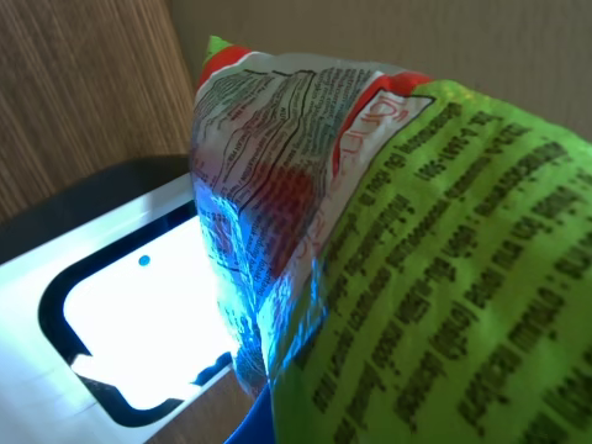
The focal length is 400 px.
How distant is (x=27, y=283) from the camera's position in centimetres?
11.7

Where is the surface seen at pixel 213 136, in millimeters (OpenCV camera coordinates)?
(-20, -21, 100)

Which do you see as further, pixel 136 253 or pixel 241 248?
pixel 136 253

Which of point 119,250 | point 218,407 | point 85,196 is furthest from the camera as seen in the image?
point 218,407

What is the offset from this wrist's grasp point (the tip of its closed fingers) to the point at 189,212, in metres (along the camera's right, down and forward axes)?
(-0.043, -0.038, 0.046)

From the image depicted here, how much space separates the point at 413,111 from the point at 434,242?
0.082 feet

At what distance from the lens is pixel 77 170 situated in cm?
19.0

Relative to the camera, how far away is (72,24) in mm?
181

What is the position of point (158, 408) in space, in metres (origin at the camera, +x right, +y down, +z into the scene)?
(-0.051, 0.071, 0.155)

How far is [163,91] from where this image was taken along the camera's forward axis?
0.223 m

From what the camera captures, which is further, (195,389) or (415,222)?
(195,389)

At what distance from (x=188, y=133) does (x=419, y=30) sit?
0.141 m

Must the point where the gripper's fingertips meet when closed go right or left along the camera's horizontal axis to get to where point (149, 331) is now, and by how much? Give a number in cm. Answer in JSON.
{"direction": "left", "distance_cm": 5.8}

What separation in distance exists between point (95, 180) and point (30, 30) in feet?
0.208

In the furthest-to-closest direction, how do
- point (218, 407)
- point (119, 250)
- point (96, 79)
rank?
point (218, 407), point (96, 79), point (119, 250)

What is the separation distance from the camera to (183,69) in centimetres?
23.3

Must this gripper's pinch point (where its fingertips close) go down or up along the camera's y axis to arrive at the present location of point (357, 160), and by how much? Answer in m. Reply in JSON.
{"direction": "up", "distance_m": 0.045}

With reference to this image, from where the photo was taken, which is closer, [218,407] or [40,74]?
[40,74]

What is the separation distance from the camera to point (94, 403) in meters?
0.138

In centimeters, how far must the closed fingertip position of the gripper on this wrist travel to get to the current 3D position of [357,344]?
4.2

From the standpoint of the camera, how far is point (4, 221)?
0.547 ft

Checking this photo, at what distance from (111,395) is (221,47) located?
12.0 centimetres

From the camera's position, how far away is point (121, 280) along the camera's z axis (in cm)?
13.2

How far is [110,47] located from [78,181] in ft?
0.216

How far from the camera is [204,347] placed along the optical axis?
16.1 cm

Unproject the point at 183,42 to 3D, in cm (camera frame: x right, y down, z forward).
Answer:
(-6.3, -10.1, 23.0)

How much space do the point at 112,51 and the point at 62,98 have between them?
35 mm
